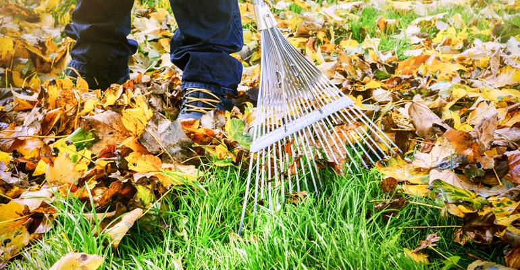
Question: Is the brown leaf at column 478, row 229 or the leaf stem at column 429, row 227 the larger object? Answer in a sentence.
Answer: The leaf stem is bigger.

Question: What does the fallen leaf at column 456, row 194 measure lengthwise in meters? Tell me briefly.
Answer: close to 0.17 meters

